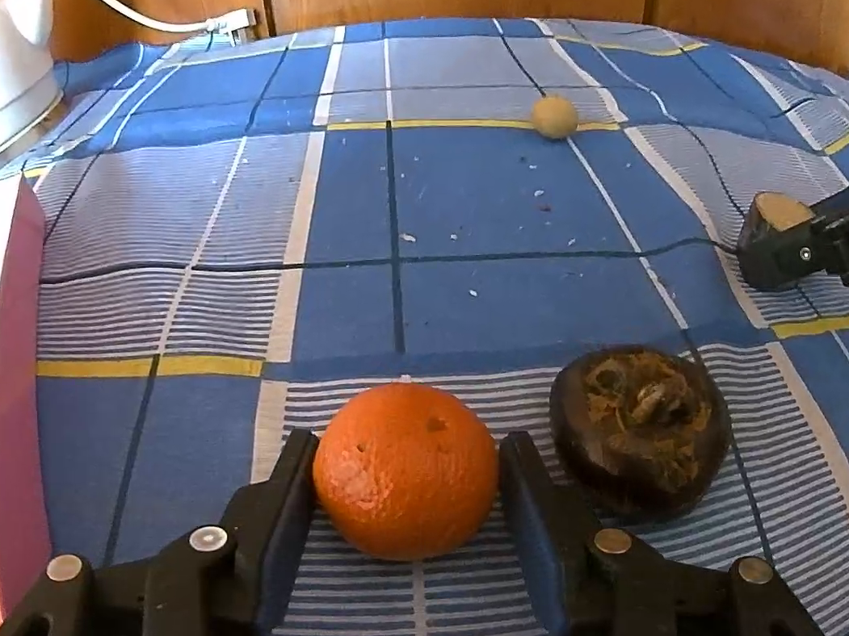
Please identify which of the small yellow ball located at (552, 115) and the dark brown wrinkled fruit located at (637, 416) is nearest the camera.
The dark brown wrinkled fruit.

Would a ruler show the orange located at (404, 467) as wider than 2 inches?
No.

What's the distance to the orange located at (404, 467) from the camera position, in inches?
3.6 inches.

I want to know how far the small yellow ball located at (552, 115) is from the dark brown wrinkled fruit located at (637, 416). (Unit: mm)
182 millimeters.

